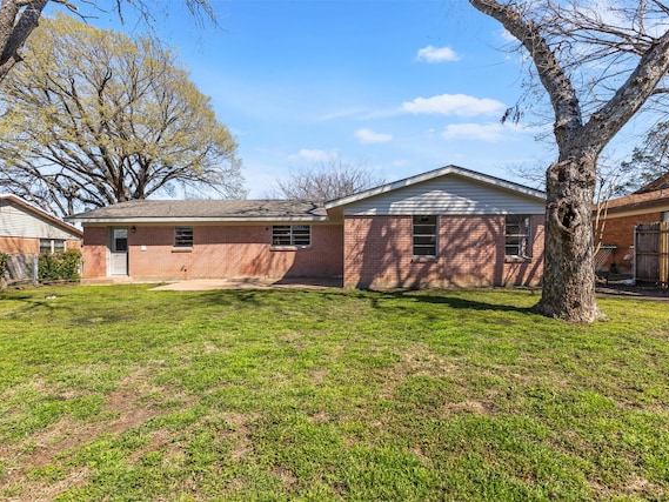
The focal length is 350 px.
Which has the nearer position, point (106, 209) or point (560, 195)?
point (560, 195)

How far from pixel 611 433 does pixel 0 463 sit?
4617 mm

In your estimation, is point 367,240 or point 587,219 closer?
point 587,219

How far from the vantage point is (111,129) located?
2135 centimetres

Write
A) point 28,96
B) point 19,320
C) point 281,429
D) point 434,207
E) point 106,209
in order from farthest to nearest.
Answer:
point 28,96 → point 106,209 → point 434,207 → point 19,320 → point 281,429

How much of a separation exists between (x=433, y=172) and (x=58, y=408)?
10.7 meters

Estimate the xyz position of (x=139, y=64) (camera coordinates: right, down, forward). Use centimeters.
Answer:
(-1167, -1119, 2114)

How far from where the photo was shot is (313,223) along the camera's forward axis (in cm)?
1514

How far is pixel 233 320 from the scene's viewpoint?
22.9 ft

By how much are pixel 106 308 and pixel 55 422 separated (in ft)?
20.5

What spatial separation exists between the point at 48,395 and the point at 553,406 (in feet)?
16.4

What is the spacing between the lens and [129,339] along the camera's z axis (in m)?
5.73

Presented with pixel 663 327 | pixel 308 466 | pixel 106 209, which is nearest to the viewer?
pixel 308 466

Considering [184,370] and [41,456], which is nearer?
[41,456]

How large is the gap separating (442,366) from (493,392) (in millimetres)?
793

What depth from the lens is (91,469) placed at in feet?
7.98

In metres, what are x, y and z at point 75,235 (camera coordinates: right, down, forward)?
(-17.00, -1.00, 23.24)

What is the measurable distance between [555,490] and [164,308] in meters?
8.32

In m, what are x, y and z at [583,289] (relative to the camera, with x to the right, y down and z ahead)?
(4.69, 0.73, 6.61)

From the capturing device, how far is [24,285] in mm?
13583

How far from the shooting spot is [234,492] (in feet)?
7.16

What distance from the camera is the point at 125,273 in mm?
15475

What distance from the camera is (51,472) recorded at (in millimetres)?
2418
